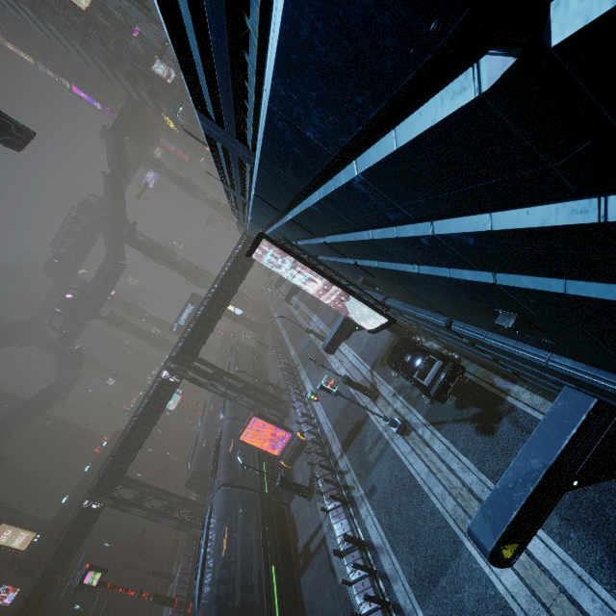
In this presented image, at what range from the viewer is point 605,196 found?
1.55 metres

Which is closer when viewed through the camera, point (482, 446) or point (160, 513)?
point (482, 446)

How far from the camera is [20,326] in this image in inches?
2494

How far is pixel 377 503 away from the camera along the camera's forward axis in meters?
14.8

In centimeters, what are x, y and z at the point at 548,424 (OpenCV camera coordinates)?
(458, 223, 588)

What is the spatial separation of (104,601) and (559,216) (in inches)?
1893

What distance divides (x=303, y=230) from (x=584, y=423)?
6612mm

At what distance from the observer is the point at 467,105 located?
1.42m

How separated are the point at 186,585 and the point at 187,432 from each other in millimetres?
36878

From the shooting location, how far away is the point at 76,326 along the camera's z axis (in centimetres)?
5522

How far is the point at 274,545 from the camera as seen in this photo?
706 inches

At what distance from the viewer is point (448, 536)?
444 inches

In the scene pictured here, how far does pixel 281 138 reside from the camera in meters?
3.02

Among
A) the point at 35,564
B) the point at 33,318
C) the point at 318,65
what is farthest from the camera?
the point at 33,318

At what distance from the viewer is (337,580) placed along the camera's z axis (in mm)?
14469

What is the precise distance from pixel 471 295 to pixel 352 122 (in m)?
3.04

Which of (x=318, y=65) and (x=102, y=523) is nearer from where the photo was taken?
(x=318, y=65)

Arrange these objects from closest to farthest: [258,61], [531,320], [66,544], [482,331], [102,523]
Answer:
[258,61], [531,320], [482,331], [66,544], [102,523]

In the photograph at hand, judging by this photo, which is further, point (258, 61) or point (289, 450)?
point (289, 450)

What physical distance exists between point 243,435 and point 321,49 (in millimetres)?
30847

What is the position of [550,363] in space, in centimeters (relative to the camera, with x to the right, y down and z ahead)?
(431, 99, 548)

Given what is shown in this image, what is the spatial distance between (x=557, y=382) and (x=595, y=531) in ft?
17.5

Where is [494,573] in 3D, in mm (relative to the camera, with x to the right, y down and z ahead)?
(5773, 8219, 9547)
